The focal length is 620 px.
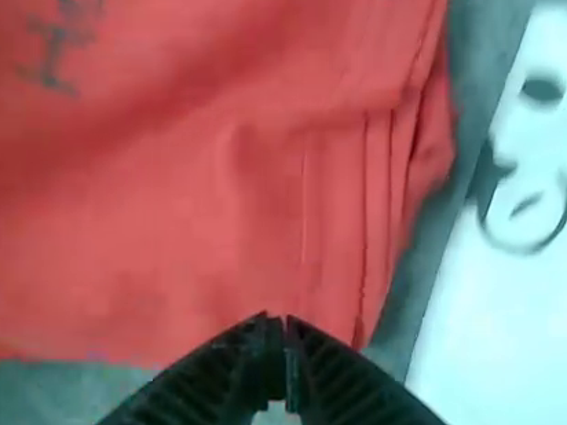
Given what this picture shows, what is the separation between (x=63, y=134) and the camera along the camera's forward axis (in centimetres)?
18.0

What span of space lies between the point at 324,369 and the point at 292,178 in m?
0.072

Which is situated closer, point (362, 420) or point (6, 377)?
point (362, 420)

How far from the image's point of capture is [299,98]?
0.566 ft

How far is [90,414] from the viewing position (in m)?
0.221

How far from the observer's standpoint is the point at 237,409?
0.351 feet

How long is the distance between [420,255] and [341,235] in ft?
0.116

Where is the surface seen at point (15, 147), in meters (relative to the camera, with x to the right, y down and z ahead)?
(-0.075, -0.018, 0.182)

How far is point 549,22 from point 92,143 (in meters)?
0.128

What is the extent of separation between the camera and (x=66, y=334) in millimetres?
194

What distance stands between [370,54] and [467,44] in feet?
0.103

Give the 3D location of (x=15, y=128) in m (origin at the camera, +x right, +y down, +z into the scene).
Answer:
(-0.074, -0.023, 0.181)

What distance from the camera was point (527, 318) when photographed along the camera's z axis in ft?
0.585

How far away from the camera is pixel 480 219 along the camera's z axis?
0.566 feet

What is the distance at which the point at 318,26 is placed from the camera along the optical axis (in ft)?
0.554

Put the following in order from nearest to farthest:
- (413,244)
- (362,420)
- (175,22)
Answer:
(362,420)
(175,22)
(413,244)

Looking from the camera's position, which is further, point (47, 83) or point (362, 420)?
point (47, 83)

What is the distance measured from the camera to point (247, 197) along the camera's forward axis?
0.176 m

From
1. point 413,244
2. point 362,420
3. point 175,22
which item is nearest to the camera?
point 362,420

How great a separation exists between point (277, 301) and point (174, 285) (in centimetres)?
3.2

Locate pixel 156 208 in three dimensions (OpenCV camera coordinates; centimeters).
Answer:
(-3.7, -0.1, 18.4)

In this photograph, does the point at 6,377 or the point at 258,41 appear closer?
the point at 258,41

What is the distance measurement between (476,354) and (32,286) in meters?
0.134
